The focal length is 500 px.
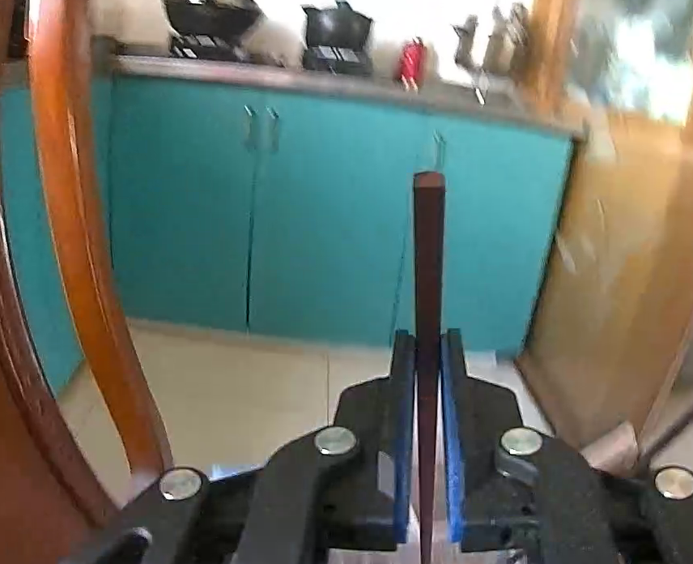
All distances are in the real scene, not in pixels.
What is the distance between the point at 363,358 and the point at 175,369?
1.788 ft

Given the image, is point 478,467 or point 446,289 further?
point 446,289

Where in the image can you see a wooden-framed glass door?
(673,105)

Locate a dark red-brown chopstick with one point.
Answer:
(427, 267)

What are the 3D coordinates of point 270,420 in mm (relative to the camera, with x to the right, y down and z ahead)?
(-191, 338, 1185)

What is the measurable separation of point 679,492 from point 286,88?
1.222m

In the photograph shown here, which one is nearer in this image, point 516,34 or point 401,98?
point 401,98

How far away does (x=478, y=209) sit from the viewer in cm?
129.8

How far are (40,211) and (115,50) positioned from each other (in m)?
0.843

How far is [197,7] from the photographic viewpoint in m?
1.167

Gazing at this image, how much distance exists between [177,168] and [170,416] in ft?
2.037

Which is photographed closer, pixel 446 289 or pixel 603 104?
pixel 603 104

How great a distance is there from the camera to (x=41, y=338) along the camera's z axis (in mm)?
958

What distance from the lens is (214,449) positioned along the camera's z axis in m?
1.064

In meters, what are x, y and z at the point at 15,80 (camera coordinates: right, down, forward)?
(-0.616, -0.330, 0.703)

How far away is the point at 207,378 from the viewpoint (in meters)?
1.284

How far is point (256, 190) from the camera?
1.266 metres

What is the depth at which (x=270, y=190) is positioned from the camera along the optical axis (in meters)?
1.267

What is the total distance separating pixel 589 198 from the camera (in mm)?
1178
